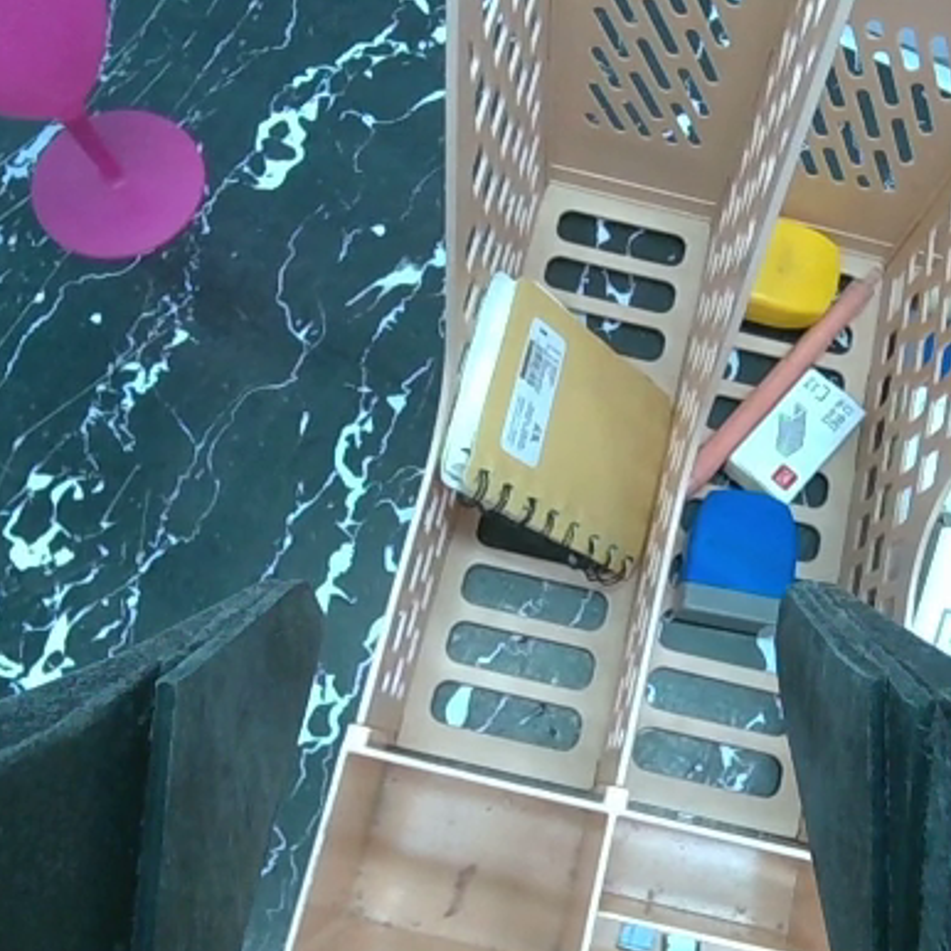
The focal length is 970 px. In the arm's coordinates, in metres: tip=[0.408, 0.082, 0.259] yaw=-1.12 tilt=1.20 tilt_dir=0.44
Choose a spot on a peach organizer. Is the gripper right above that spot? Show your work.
Peach organizer: at (614, 604)
Where the gripper would land: (532, 725)
Offset right in the image ≈ 0.032 m
Offset up in the image ≈ 0.046 m
Image right, in the arm's axes = (cos(yaw), sin(yaw)) = (cos(-1.12), sin(-1.12)) = (0.436, -0.900)
Image up, in the arm's axes = (-sin(yaw), cos(yaw)) = (0.900, 0.436)
Move = offset right × image right + offset up × image up = 0.032 × (0.436, -0.900) + 0.046 × (0.900, 0.436) = (0.055, -0.009) m
New position = tip + move = (0.408, 0.082) + (0.055, -0.009) = (0.463, 0.073) m
Length of the move = √(0.055² + (-0.009)²) = 0.056 m
Lined up (within 0.02 m)? 0.056 ≥ 0.02, so no
